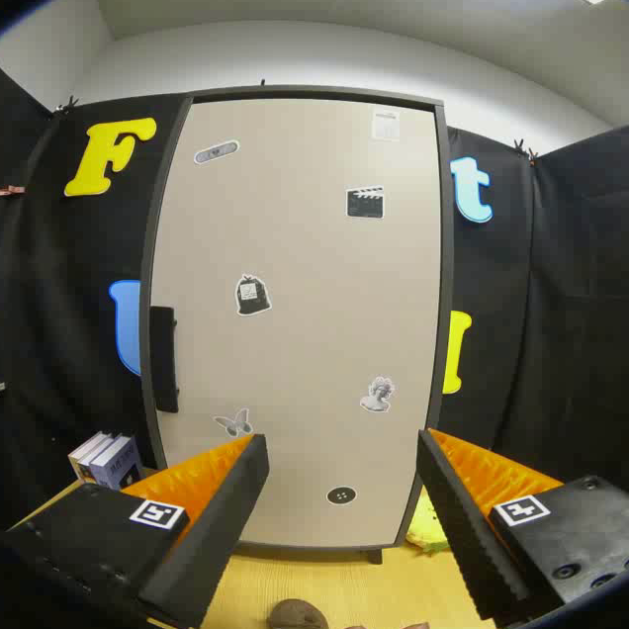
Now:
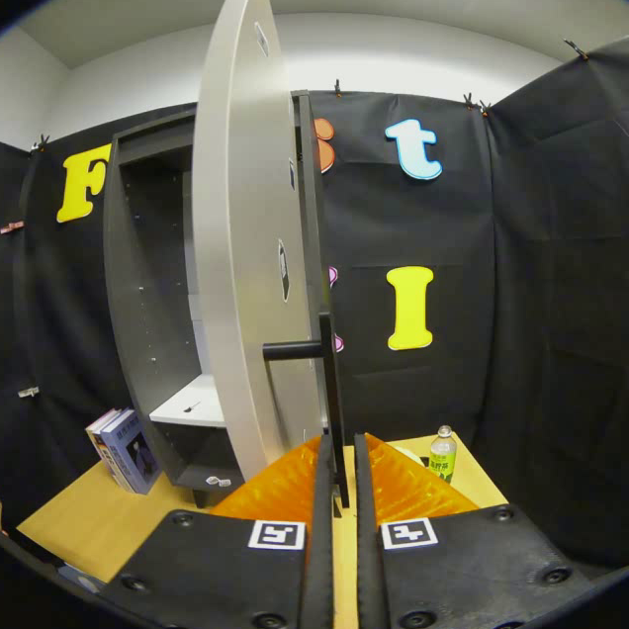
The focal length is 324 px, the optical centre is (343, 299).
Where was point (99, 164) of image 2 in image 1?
[128, 138]
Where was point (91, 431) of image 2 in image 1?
[75, 459]
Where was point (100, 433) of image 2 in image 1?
[88, 465]
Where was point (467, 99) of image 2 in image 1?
[518, 145]
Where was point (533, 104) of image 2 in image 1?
[587, 160]
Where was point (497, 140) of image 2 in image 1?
[542, 192]
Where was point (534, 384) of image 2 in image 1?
[548, 434]
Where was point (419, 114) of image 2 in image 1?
[475, 153]
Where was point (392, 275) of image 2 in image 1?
hidden
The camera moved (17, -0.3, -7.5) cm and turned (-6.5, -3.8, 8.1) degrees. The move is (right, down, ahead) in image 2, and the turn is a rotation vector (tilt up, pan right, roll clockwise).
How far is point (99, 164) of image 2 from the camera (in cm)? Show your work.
In image 1: (128, 138)
Lens distortion: too large to triangulate
Estimated depth ≈ 80.9 cm
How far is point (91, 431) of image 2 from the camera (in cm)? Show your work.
In image 1: (75, 459)
Lens distortion: too large to triangulate
Estimated depth ≈ 53.2 cm
